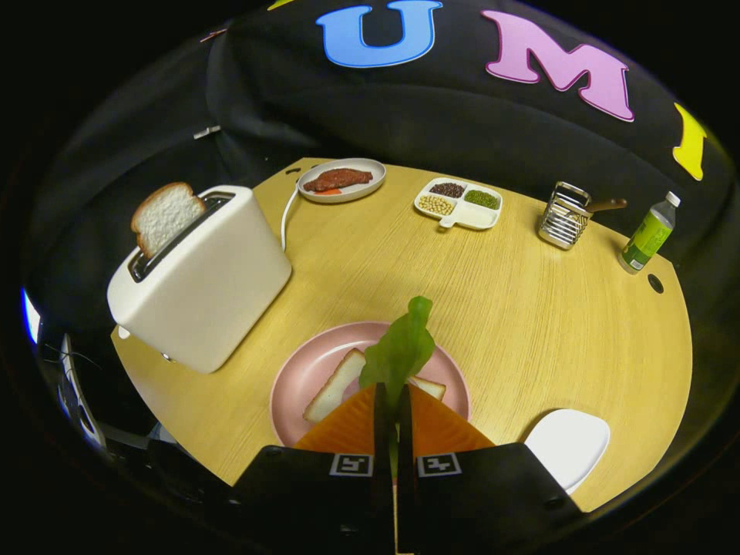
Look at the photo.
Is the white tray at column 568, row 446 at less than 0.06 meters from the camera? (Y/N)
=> N.
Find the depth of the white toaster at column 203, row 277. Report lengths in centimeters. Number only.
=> 21.5
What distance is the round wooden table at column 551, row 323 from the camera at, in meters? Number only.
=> 0.261
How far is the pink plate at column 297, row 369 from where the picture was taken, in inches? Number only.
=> 9.6
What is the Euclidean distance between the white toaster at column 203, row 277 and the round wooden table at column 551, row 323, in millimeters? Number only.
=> 409
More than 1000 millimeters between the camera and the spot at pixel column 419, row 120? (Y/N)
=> N.
